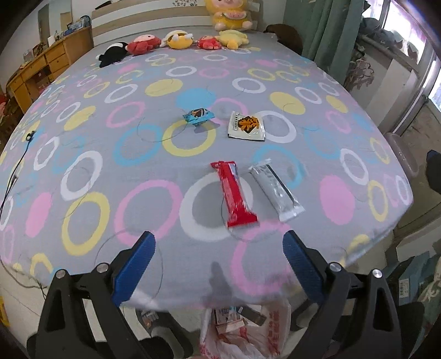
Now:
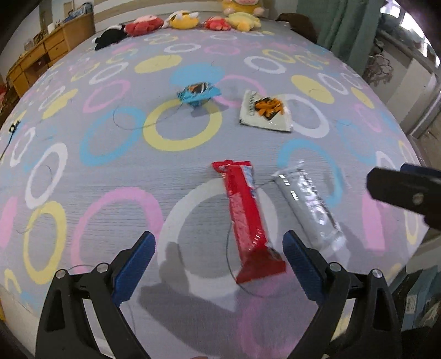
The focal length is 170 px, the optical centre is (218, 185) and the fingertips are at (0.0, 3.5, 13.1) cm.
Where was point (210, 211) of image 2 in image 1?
[210, 191]
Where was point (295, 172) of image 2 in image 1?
[264, 166]
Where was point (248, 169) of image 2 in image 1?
[233, 166]
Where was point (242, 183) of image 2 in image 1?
[229, 173]
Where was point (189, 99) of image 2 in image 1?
[193, 121]
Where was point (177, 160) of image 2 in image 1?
[188, 162]
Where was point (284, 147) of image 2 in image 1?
[258, 151]
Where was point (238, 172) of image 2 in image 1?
[227, 167]
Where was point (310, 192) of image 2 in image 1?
[273, 178]
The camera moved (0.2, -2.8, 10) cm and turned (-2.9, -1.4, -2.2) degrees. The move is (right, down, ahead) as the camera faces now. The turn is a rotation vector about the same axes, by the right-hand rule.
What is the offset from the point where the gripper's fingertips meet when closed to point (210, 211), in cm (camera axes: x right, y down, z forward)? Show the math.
Match in image 1: (210, 191)
Lens distortion: small
Corrected for the turn = (210, 191) rotated by (2.9, 1.4, 2.2) degrees = (214, 182)
Shift in y = 182 - 211 = -29 px
Pixels from centre = 182 - 185 = -3 px
Depth = (focal length · move down - pixels from centre · move ahead) / shift = (170 · (-2.8) - (-3) · 10) / (-29) = (-476 - (-30)) / (-29) = -446 / (-29) = 15.4 cm
Right of the camera = (x - centre x) · depth / focal length = (210 - 218) · 15.4 / 170 = -0.7 cm
Down from the camera = (y - centre y) · depth / focal length = (211 - 185) · 15.4 / 170 = 2.4 cm
From the fingertips = (right, down, depth) - fingertips = (-0.7, 2.4, 15.4) - (0.0, 3.5, 13.1) = (-0.7, -1.1, 2.3) cm
If I closed now, would that point be between the fingertips? no
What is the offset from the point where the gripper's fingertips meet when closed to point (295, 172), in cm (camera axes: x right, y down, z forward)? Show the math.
Match in image 1: (264, 166)
Lens distortion: too large to triangulate
Depth by eye ≈ 16.3 cm
Right of the camera ≈ 7.9 cm
Down from the camera ≈ -1.4 cm
From the fingertips = (right, down, depth) - fingertips = (7.9, -1.4, 16.3) - (0.0, 3.5, 13.1) = (7.9, -4.9, 3.2) cm
If I closed now, would that point be between the fingertips? no
